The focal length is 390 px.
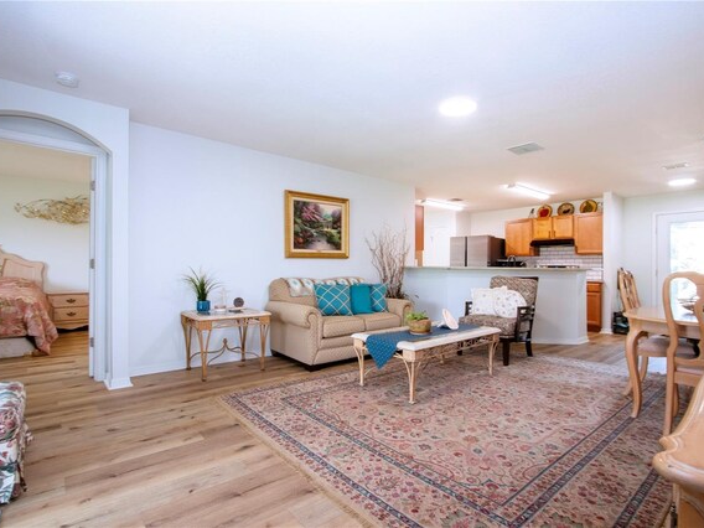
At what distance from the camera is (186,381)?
3.61 m

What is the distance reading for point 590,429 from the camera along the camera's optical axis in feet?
8.22

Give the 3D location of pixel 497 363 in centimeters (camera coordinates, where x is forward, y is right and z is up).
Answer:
(425, 161, -110)

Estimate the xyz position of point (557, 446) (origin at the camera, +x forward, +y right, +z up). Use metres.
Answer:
(2.26, 1.21, -1.08)

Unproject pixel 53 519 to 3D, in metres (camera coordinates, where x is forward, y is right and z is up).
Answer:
(1.66, -1.26, -1.08)

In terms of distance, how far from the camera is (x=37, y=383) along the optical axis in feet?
11.5

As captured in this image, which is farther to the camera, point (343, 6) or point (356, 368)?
point (356, 368)

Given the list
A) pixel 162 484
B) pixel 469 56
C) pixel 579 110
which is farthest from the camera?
pixel 579 110

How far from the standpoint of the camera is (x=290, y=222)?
481cm

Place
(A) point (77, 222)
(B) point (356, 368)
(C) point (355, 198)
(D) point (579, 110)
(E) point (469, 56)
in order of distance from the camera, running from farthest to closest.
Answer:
(A) point (77, 222)
(C) point (355, 198)
(B) point (356, 368)
(D) point (579, 110)
(E) point (469, 56)

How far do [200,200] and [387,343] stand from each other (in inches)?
99.9

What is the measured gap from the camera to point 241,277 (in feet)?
14.6

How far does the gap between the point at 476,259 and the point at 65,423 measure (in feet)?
22.6

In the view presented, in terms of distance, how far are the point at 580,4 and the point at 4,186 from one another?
25.4 ft

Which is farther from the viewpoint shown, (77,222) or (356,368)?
(77,222)

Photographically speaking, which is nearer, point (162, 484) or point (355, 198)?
point (162, 484)

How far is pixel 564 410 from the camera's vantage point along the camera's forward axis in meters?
2.83

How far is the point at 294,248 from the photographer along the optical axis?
4.87 m

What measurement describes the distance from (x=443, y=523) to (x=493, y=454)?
72 cm

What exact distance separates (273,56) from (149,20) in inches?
27.6

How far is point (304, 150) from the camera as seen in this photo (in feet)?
14.8

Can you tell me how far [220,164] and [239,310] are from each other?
1.63 metres

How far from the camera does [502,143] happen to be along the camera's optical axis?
13.4 feet
